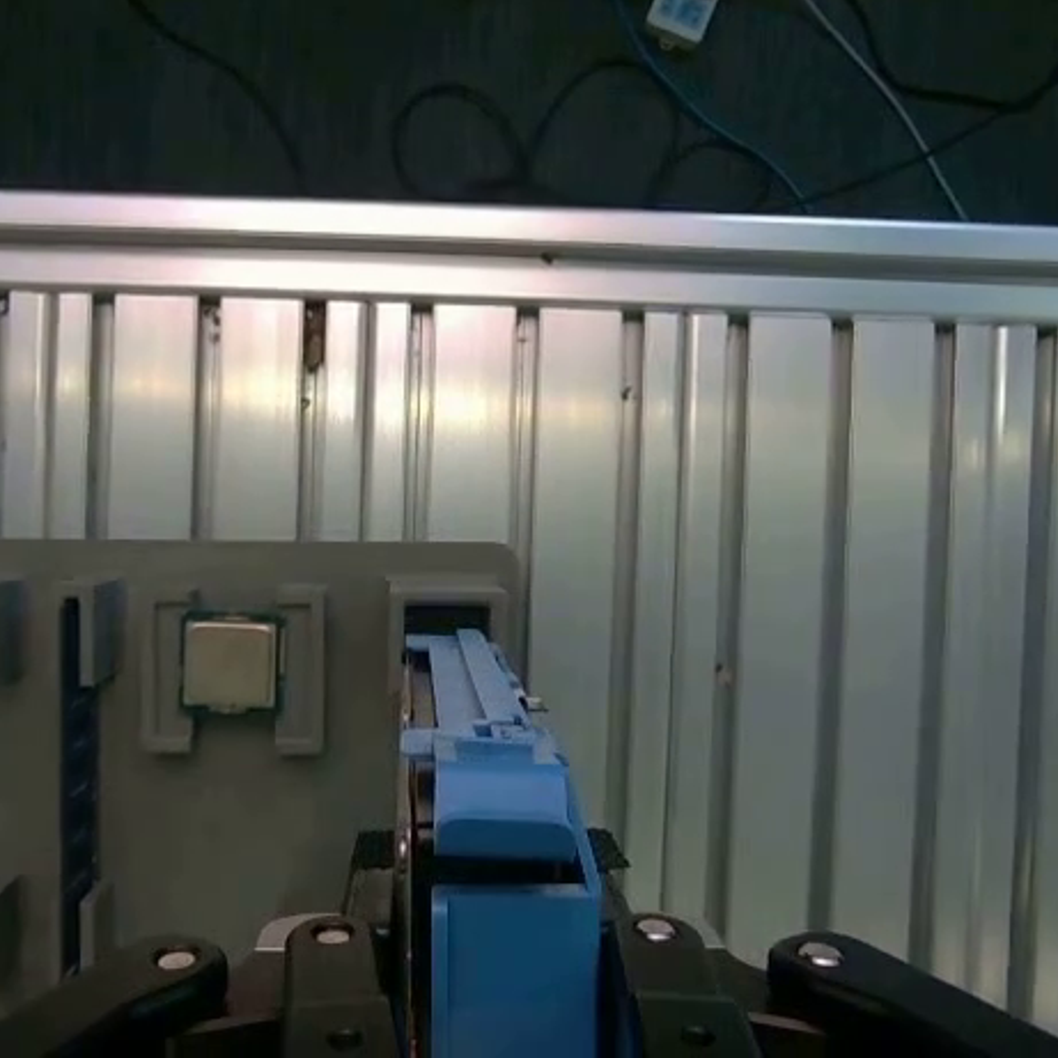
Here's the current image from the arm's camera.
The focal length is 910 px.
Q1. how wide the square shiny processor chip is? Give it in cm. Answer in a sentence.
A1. From the image, the width of the square shiny processor chip is estimated at 3.4 cm.

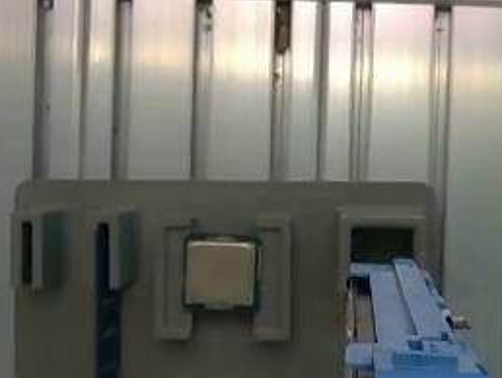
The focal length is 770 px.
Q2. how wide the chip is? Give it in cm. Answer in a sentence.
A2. From the image, the width of the chip is estimated at 3.5 cm.

